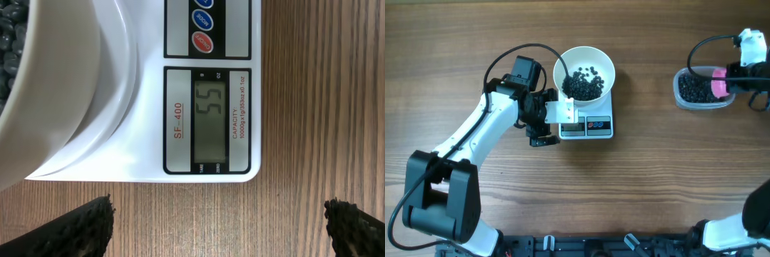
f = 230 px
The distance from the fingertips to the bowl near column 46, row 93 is 7.7 cm.
